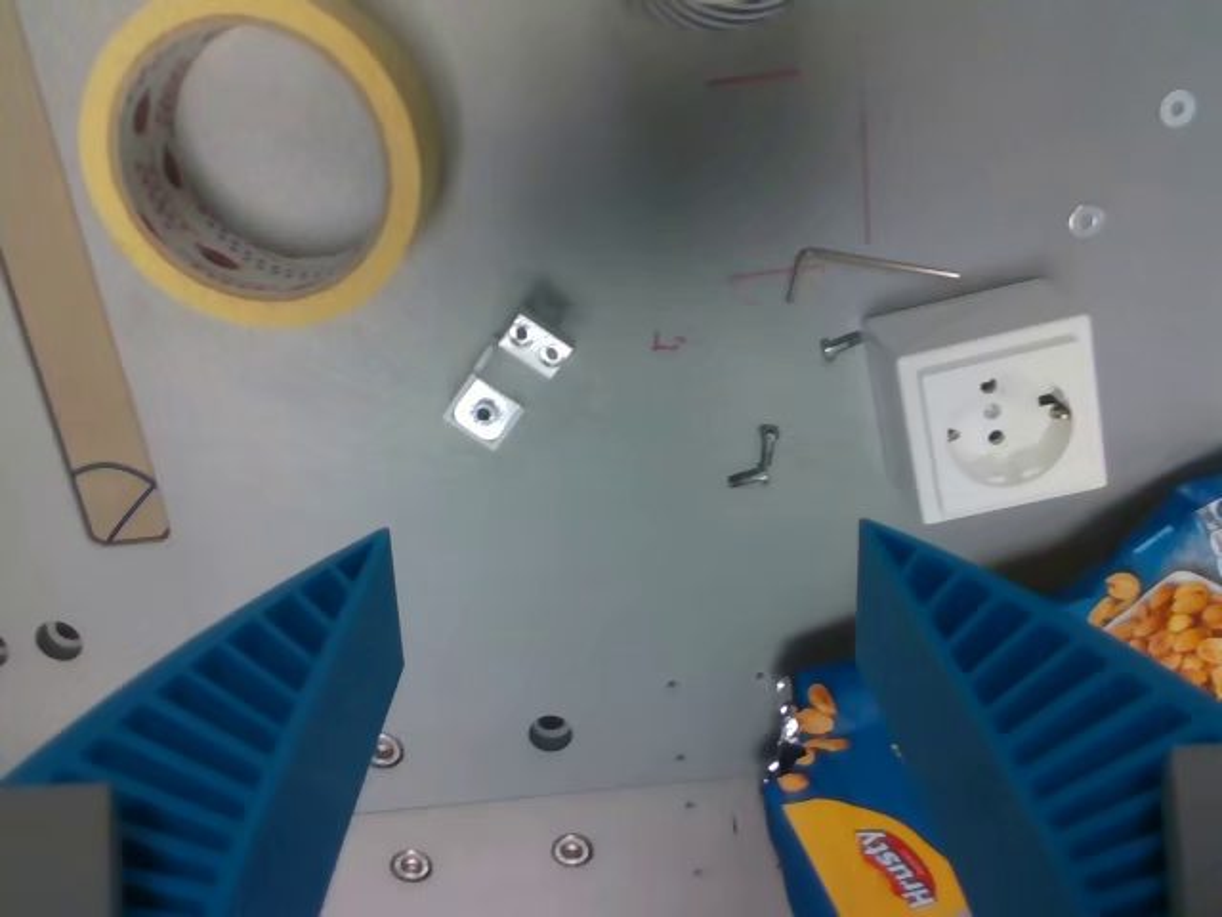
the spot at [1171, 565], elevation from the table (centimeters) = 2.7
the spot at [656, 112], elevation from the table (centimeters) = 0.0
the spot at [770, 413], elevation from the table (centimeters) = 0.0
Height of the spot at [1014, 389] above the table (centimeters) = 3.5
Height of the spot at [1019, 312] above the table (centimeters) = 2.8
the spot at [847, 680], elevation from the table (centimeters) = 3.5
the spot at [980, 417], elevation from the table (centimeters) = 3.7
